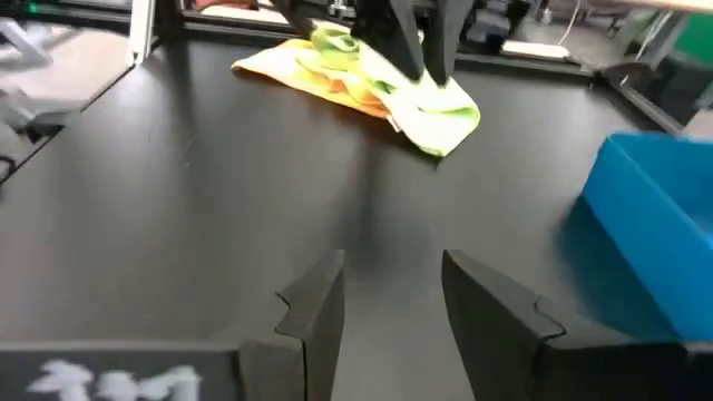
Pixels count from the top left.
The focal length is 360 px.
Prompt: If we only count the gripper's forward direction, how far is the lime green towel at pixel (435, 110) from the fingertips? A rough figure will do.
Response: Roughly 0.36 metres.

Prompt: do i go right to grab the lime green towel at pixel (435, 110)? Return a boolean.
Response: True

